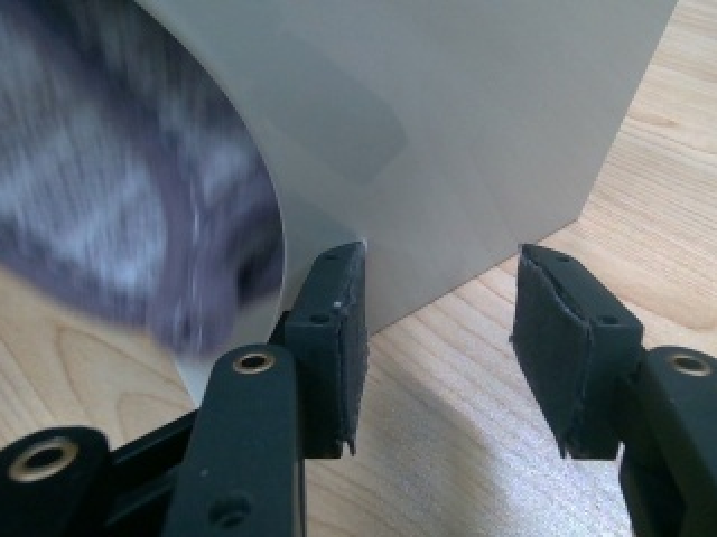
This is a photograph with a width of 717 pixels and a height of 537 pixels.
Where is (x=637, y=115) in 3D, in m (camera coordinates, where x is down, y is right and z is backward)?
(-0.070, 0.126, -0.209)

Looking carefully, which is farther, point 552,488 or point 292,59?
point 552,488

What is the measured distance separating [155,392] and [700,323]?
15.6 centimetres

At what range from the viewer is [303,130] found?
74mm

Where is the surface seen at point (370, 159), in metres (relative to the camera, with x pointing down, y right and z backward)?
(-0.019, 0.002, -0.084)

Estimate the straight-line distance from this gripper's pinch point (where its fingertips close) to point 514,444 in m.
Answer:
0.042

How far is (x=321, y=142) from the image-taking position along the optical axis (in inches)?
3.01

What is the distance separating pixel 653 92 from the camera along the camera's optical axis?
0.220 metres

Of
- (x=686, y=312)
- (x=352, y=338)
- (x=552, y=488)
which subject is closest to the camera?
(x=352, y=338)

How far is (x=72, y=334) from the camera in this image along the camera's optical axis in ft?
0.463

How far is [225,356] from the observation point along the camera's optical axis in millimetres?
72

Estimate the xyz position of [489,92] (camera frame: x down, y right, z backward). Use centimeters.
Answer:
(-3.2, 2.4, -8.8)

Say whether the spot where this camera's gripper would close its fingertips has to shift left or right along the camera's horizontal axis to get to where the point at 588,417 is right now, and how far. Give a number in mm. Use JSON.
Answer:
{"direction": "right", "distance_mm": 17}

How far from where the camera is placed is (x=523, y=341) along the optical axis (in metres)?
0.097

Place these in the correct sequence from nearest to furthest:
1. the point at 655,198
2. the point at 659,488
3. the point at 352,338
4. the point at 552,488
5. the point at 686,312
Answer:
the point at 659,488, the point at 352,338, the point at 552,488, the point at 686,312, the point at 655,198

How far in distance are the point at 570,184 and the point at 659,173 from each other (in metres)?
0.070

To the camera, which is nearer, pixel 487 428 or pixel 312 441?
pixel 312 441

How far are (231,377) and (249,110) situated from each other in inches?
1.43

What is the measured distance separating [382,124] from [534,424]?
0.086 metres

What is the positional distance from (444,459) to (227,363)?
0.224 feet

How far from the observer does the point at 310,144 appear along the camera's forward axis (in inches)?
2.99

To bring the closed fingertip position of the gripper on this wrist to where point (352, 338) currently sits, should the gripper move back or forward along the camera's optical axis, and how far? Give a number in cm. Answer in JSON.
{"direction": "back", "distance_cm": 2.8}

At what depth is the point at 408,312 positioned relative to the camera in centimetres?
14.1

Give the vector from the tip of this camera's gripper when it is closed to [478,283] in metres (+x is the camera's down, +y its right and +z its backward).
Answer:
(-0.002, 0.018, -0.038)

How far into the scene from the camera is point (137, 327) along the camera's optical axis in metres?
0.141

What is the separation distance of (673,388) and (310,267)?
6.3 cm

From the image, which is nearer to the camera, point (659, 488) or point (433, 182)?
point (659, 488)
